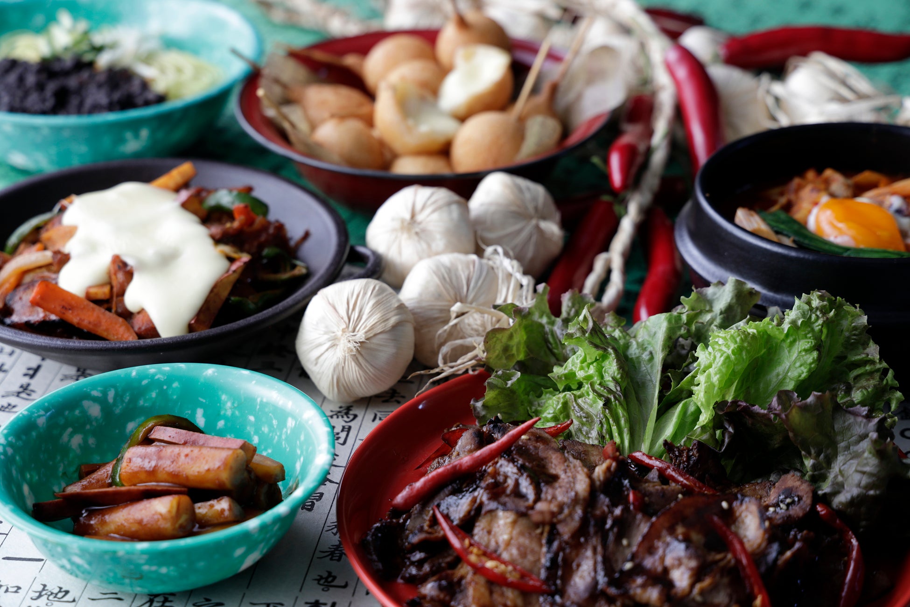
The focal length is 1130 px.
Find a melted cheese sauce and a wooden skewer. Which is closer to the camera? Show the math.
Melted cheese sauce: pixel (145, 249), depth: about 55.0 cm
Wooden skewer: pixel (531, 78), depth: about 68.2 cm
Compare the depths: 55.0 < 68.2
Closer to the camera: melted cheese sauce
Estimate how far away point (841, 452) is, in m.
0.439
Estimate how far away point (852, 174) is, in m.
0.588
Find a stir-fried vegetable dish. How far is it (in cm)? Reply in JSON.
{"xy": [168, 486], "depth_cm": 43.6}
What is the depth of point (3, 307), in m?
0.543
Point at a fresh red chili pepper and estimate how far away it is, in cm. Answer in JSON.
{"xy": [458, 469], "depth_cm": 44.3}
